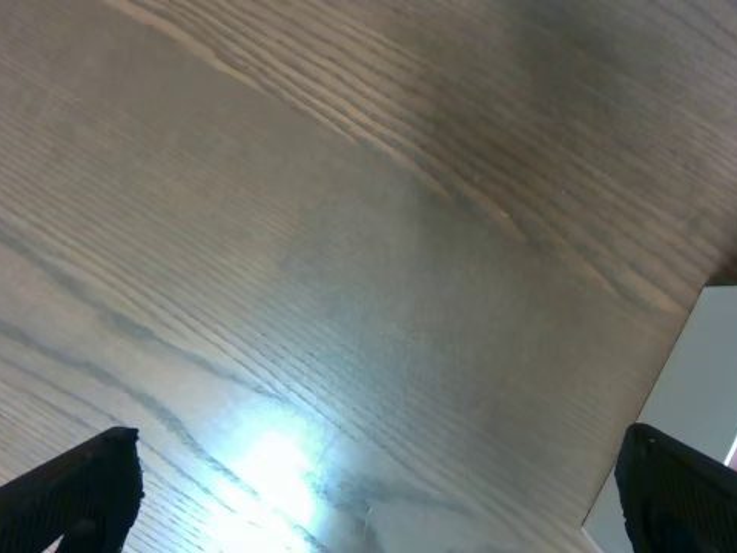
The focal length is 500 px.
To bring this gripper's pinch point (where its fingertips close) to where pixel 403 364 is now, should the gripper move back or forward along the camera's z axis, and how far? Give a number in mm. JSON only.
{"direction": "forward", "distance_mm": 252}

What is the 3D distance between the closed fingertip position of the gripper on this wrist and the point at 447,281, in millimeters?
261

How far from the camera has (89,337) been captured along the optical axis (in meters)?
0.354

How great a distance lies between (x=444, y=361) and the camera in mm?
346

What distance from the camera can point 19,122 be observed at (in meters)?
0.362

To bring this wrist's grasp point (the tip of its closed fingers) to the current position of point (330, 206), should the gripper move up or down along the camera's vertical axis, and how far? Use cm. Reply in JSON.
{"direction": "up", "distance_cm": 8.3}

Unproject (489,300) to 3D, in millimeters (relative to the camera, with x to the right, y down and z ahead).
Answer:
(84, 17, 347)

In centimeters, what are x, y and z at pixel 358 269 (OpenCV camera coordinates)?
(-0.7, -0.5, 35.1)

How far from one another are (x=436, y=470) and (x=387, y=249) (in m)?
0.157

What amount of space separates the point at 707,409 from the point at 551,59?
24.9 centimetres

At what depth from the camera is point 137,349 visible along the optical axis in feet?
1.158

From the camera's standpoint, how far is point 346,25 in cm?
35.8

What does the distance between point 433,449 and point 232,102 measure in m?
0.284

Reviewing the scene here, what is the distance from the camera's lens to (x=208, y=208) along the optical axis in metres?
0.355

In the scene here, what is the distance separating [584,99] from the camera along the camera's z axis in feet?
1.151

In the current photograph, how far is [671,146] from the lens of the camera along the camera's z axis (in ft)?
1.141

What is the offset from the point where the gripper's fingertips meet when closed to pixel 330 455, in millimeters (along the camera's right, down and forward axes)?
(-25, 91, 251)

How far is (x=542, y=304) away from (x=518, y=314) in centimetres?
1.8

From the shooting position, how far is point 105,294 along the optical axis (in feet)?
1.165

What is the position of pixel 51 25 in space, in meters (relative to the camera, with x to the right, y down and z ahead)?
(-0.234, -0.185, 0.364)

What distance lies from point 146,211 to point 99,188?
39 mm

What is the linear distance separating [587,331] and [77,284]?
0.362m
